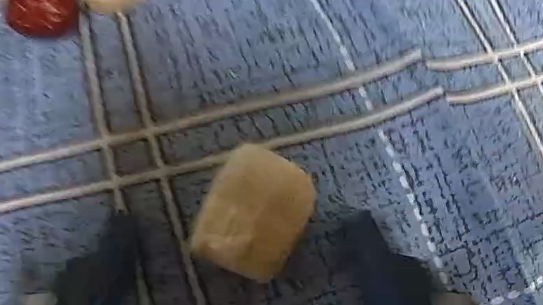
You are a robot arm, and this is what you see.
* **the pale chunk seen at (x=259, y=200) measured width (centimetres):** 2.6
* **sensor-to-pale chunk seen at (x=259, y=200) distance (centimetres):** 10.6
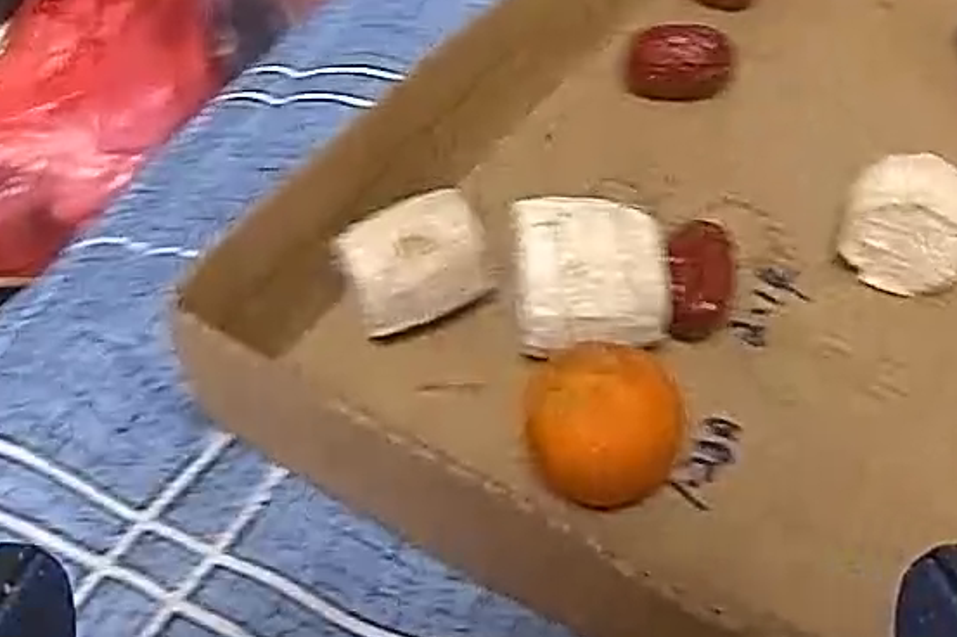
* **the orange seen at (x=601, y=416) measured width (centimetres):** 3.0
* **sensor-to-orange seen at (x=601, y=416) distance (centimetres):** 19.4
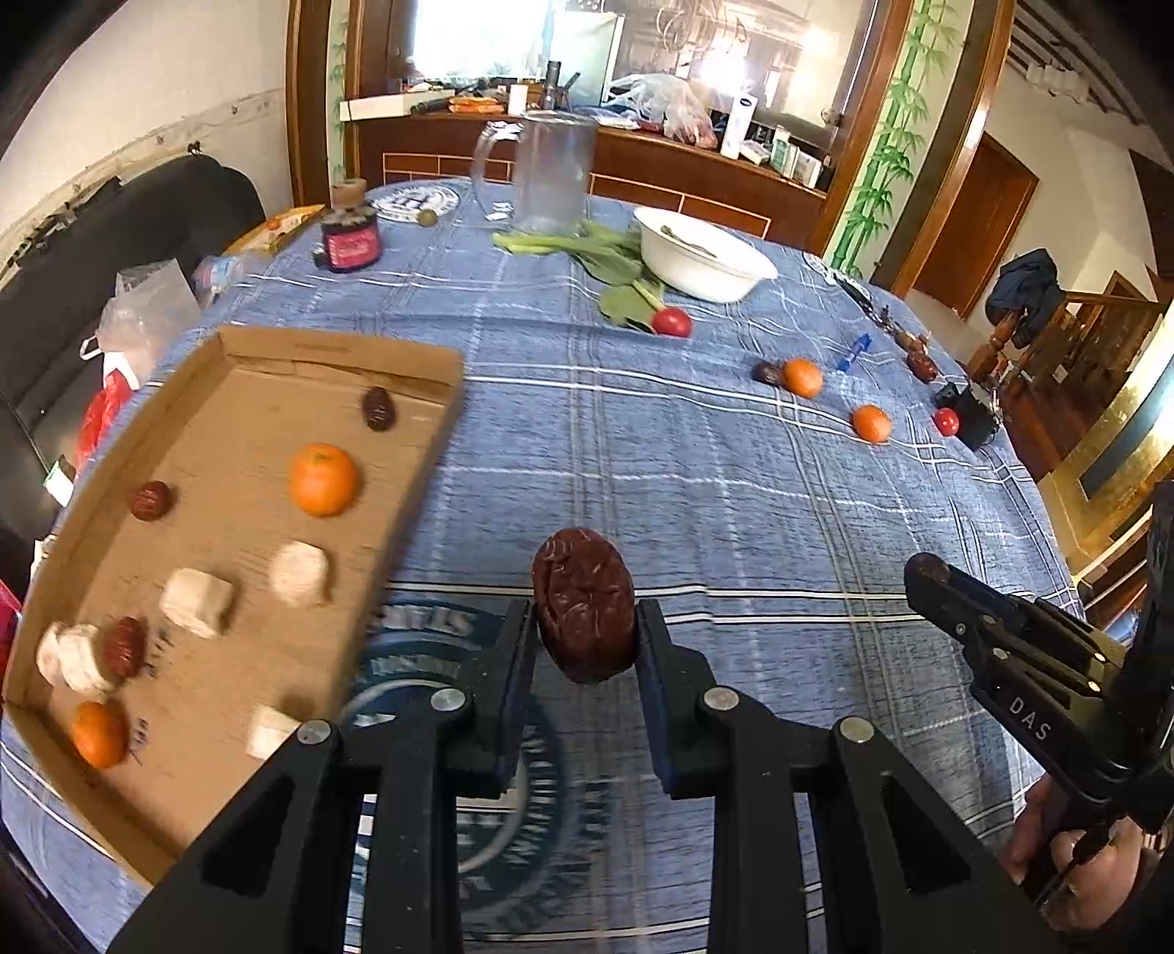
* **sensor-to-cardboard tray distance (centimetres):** 21.8
